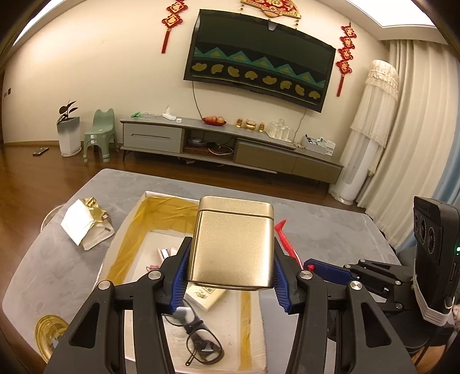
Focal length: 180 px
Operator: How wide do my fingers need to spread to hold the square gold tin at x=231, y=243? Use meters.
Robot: 0.045
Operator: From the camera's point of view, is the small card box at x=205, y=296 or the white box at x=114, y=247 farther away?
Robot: small card box
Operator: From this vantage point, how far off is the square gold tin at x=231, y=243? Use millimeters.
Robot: 90
